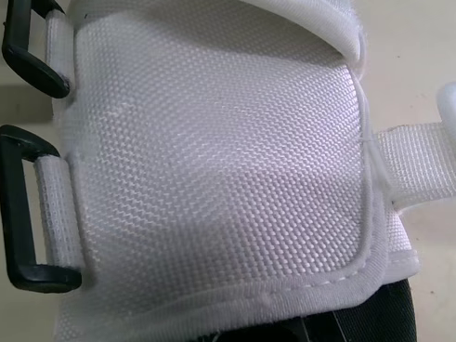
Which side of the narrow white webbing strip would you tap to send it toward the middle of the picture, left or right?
Left
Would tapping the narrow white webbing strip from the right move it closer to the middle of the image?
No
